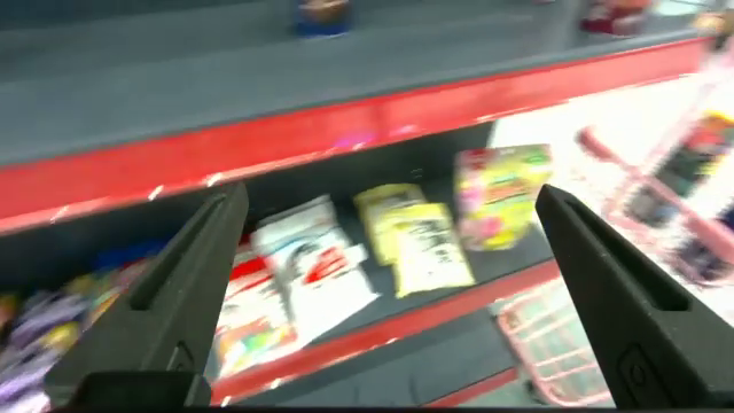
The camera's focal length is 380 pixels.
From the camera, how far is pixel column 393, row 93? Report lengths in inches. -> 12.7 inches.
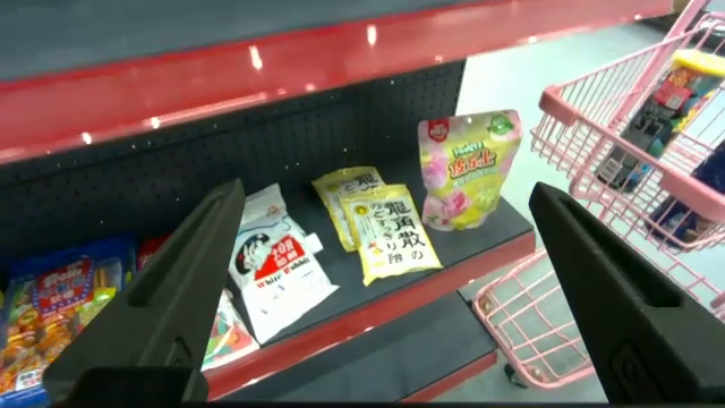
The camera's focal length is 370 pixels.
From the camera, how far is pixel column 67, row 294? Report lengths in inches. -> 21.1 inches.
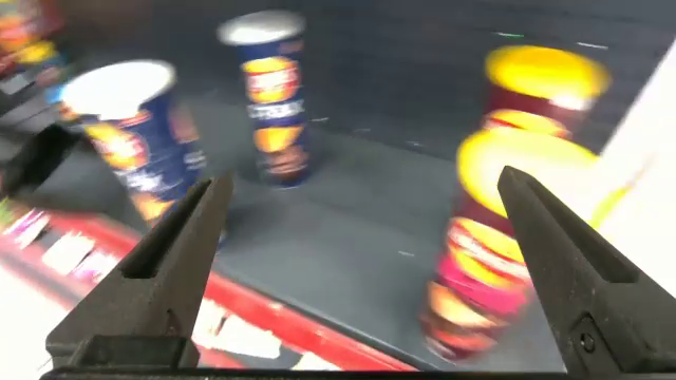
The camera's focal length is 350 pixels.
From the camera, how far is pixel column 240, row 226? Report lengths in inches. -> 16.5 inches.
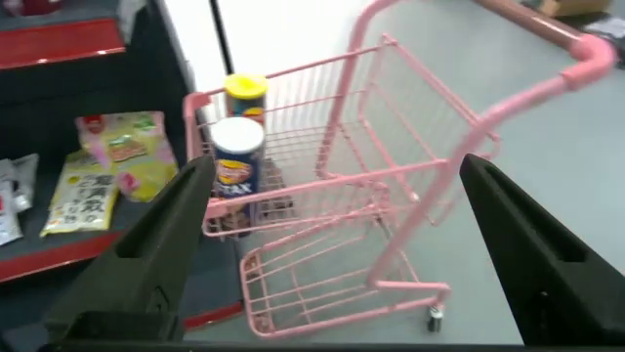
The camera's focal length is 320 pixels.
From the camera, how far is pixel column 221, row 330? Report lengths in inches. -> 40.8 inches.
